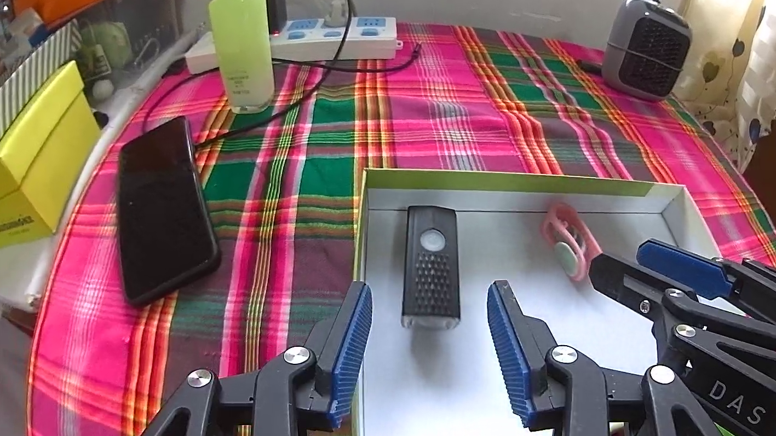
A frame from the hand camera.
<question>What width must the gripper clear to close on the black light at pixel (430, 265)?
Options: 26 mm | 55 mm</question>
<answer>26 mm</answer>
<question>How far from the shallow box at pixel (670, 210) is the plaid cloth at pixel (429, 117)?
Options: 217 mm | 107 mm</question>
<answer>217 mm</answer>
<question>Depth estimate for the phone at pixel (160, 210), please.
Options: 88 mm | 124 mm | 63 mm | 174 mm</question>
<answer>174 mm</answer>
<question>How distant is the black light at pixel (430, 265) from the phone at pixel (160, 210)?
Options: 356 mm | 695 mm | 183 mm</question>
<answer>183 mm</answer>
